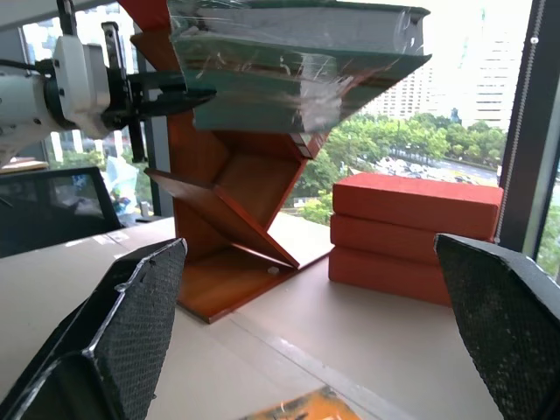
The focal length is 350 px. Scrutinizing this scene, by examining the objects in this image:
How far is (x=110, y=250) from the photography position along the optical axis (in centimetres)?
71.9

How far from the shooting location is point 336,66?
25.7 cm

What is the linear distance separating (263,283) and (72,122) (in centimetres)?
34.6

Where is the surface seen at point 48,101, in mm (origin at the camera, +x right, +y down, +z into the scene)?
(-192, -92, 292)

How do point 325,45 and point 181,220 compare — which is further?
point 181,220

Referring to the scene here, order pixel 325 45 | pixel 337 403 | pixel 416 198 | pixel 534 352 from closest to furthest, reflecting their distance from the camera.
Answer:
pixel 534 352
pixel 325 45
pixel 337 403
pixel 416 198

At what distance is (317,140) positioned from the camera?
20.14 inches

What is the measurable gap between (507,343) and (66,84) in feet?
0.993

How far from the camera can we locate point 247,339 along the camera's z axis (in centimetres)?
42.7

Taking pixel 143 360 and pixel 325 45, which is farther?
pixel 325 45

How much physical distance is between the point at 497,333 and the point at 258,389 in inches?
12.67

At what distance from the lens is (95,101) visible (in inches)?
10.67

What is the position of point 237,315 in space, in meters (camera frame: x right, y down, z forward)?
(-0.051, 0.144, 0.472)

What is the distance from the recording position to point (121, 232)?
0.817 metres

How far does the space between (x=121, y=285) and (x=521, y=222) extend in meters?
0.595

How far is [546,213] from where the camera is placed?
50.8 centimetres

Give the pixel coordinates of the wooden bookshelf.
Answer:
(227, 227)

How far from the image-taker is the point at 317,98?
31.7 cm

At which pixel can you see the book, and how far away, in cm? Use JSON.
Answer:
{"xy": [297, 62], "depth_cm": 25.3}
